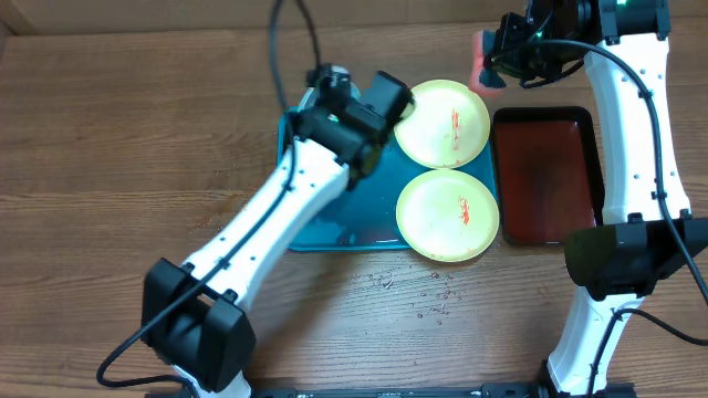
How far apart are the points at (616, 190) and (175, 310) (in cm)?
43.7
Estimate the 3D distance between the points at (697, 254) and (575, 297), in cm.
15.2
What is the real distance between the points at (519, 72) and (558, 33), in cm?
8.2
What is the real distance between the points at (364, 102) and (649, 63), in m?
0.287
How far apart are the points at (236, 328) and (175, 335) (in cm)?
8.4
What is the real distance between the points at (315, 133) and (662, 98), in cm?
33.1
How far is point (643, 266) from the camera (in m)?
0.515
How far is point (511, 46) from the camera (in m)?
0.644
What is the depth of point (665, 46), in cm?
47.8
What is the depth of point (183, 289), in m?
0.482
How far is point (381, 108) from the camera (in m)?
0.577
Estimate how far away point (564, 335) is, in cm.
65.0
